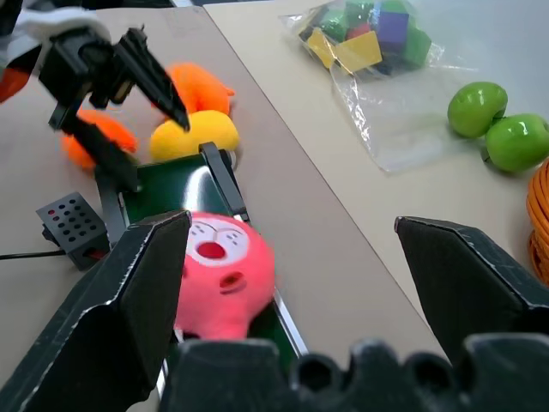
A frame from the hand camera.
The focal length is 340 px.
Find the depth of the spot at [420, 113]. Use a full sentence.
The range from the camera to the spot at [420, 113] is 50.2 cm.
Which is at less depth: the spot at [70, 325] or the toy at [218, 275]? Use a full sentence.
Looking at the spot at [70, 325] and the toy at [218, 275], what sits nearer the lens is the spot at [70, 325].
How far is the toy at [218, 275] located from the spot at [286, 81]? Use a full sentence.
From the toy at [218, 275] to the spot at [286, 81] it is 39.9 cm.
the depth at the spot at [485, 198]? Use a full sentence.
The camera sees the spot at [485, 198] at a depth of 41.5 cm.
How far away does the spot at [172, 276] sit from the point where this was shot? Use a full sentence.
The spot at [172, 276] lies at roughly 8.5 cm from the camera.
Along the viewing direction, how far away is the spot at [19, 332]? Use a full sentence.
The z-distance from the camera to the spot at [19, 332] is 26.0 cm.
